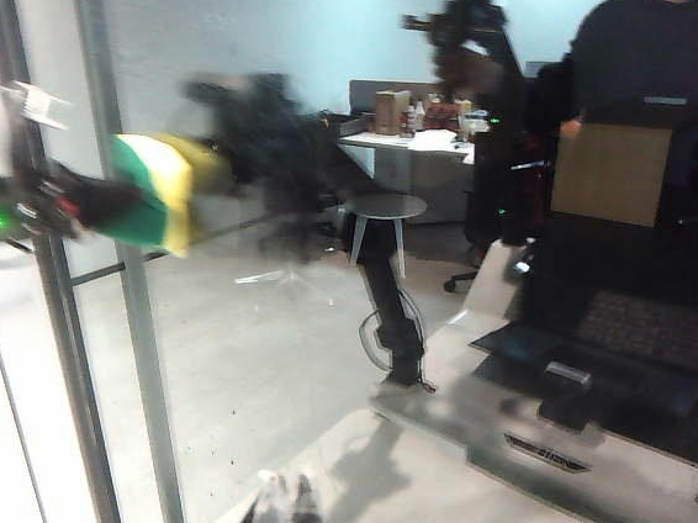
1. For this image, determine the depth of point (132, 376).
78.0 centimeters
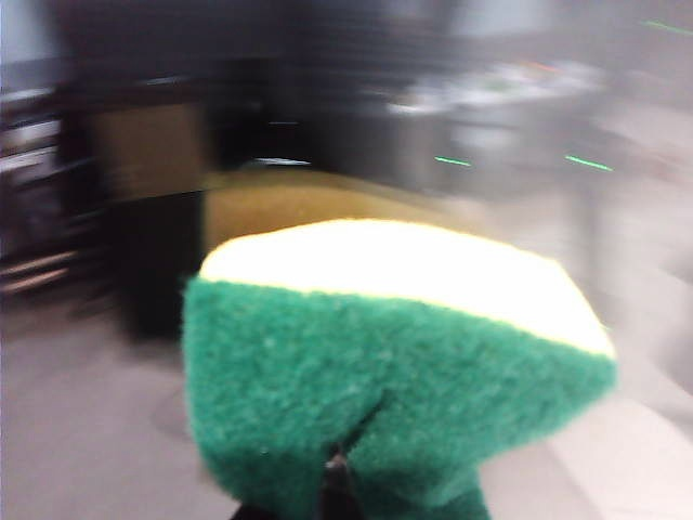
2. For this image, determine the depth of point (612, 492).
72.4 centimeters
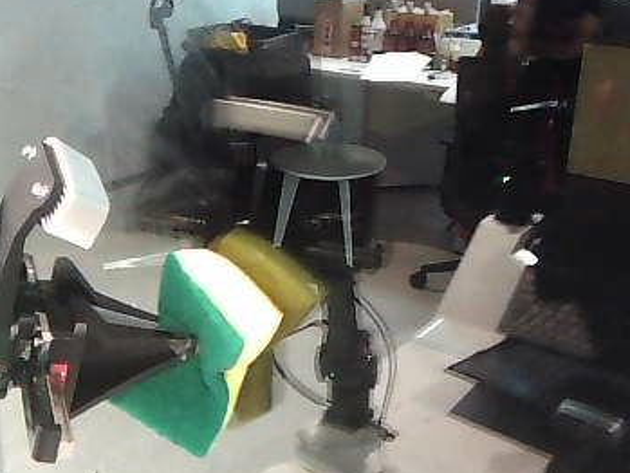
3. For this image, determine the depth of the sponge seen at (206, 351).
44.1 centimeters
